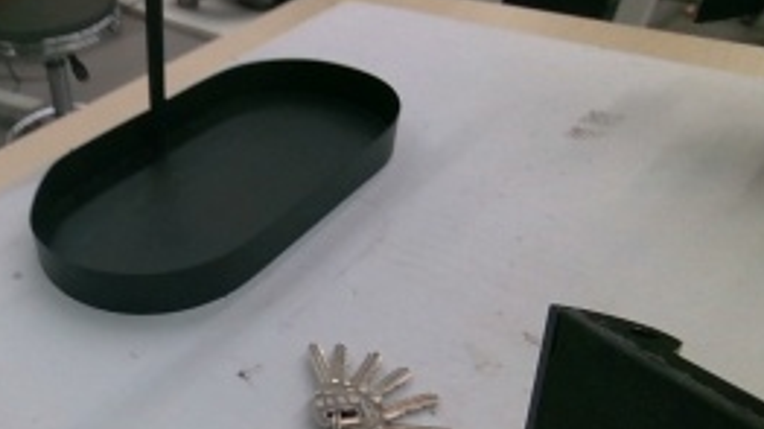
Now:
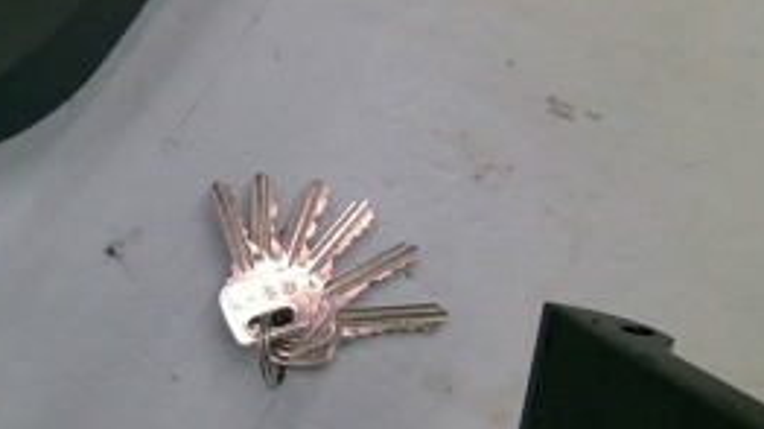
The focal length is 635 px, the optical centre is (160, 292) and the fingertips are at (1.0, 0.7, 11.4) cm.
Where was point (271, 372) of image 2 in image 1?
out of view
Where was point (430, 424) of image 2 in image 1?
out of view
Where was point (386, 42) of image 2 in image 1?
[422, 293]
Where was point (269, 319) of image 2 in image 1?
[341, 414]
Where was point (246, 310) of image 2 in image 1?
[326, 407]
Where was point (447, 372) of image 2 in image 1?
out of view
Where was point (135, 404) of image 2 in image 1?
out of view
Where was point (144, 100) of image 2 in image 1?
[271, 302]
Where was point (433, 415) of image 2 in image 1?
out of view
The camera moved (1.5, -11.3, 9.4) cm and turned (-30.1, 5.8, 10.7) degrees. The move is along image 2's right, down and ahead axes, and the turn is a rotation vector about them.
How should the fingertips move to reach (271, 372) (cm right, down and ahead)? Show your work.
In image 1: out of view, so can't triangulate
Estimated depth ≈ 17.9 cm
Right of the camera = (x - centre x) · depth / focal length = (271 - 160) · 17.9 / 635 = 3.1 cm
Down from the camera = (y - centre y) · depth / focal length = (372 - 292) · 17.9 / 635 = 2.3 cm
Offset = (right, down, depth) - fingertips = (3.1, 2.3, 17.9) - (1.0, 0.7, 11.4) = (2.1, 1.6, 6.5) cm
Between the fingers? no
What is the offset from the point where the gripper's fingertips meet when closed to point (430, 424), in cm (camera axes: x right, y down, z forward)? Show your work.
In image 1: out of view, so can't triangulate
Estimated depth ≈ 17.2 cm
Right of the camera = (x - centre x) · depth / focal length = (430 - 160) · 17.2 / 635 = 7.3 cm
Down from the camera = (y - centre y) · depth / focal length = (424 - 292) · 17.2 / 635 = 3.6 cm
Offset = (right, down, depth) - fingertips = (7.3, 3.6, 17.2) - (1.0, 0.7, 11.4) = (6.3, 2.9, 5.8) cm
Between the fingers? no
